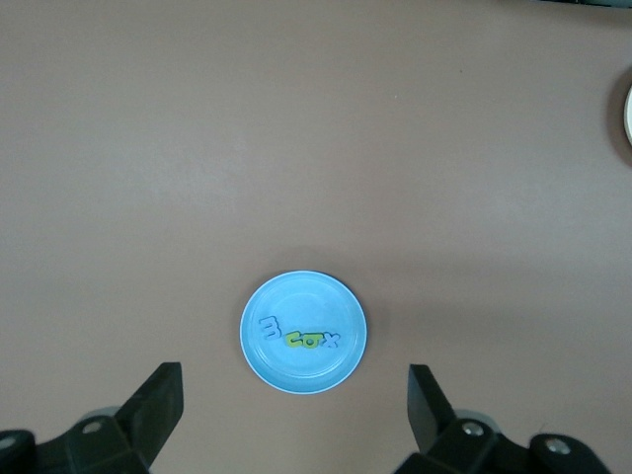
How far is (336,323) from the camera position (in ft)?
2.03

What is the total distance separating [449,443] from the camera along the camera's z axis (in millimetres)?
98

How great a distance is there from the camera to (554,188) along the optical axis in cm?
61.1

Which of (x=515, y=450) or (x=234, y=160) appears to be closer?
(x=515, y=450)

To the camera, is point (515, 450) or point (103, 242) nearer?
point (515, 450)

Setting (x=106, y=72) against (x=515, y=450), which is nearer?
(x=515, y=450)

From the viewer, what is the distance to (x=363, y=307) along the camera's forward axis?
0.62 metres

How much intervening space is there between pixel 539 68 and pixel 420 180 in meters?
0.26

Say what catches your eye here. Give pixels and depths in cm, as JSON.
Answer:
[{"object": "blue plate", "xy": [304, 366], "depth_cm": 62.5}]

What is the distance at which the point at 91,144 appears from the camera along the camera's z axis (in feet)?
1.98

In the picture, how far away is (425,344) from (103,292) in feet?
1.75

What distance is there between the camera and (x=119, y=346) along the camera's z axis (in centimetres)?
62.8

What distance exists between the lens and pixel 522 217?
0.61 metres

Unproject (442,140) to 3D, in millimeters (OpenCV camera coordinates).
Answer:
(196, -159, 605)

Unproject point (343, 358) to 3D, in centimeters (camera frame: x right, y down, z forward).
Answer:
(3.9, 19.0, 61.8)

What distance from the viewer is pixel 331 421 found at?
25.09 inches

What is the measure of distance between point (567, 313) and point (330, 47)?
0.57 m

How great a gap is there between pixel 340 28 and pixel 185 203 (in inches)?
14.48
